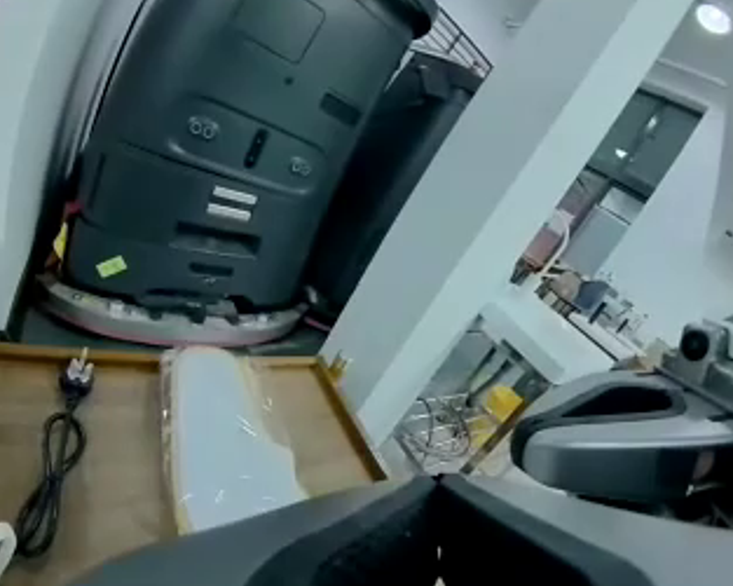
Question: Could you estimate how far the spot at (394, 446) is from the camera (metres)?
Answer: 1.177 metres.

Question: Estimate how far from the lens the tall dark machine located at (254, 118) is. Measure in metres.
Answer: 0.657 metres.

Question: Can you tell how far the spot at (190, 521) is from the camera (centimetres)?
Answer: 22.4 centimetres.

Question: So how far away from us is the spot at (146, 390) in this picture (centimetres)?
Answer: 33.0 centimetres.

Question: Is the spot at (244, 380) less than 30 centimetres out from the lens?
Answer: No.

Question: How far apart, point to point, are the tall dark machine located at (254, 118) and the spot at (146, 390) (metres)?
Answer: 0.539 metres.

